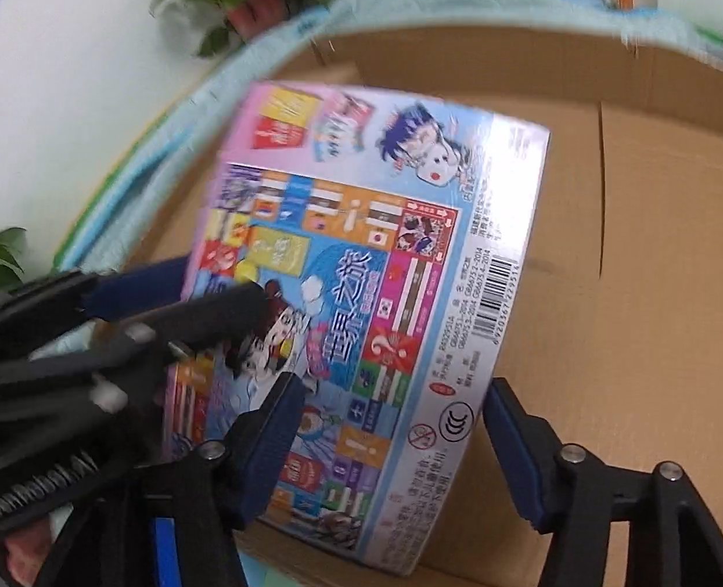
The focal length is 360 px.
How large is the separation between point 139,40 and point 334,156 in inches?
28.33

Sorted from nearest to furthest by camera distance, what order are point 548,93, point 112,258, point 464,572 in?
point 464,572 → point 548,93 → point 112,258

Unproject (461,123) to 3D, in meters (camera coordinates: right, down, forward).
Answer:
(0.034, -0.059, 0.111)

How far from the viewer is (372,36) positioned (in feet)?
0.869

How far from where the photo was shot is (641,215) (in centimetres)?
16.7

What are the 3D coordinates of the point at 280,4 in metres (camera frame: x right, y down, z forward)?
(-0.185, -0.594, 0.548)

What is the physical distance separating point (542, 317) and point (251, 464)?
0.503 feet

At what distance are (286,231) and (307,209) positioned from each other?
0.011 m

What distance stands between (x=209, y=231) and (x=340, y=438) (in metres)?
0.092

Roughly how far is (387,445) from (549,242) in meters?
0.146

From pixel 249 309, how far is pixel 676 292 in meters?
0.214

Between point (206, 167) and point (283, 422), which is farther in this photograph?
point (206, 167)

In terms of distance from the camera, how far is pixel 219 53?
0.648 m

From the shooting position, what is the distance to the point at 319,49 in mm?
298

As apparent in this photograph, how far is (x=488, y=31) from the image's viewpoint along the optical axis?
218 millimetres

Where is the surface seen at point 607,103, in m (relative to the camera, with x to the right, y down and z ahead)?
(0.202, -0.160, 0.214)

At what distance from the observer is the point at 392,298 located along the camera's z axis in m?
0.116

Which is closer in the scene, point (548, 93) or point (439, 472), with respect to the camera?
point (439, 472)

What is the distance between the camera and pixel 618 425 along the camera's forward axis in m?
0.127

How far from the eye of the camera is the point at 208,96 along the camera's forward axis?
16.91 inches

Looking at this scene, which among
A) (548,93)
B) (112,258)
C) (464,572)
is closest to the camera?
(464,572)

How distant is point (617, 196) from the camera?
0.179 m

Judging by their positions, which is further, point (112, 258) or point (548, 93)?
point (112, 258)
